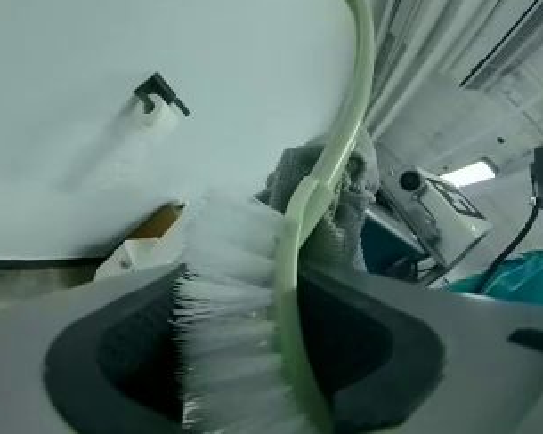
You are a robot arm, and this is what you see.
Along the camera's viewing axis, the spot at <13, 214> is 72.3 cm out.
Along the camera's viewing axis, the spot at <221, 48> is 79.8 cm out.
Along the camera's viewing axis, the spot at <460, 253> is 19.6 cm out.
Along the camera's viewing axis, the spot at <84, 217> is 108.0 cm out.
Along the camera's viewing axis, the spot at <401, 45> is 167.0 cm out.
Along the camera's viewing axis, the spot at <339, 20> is 120.7 cm out.
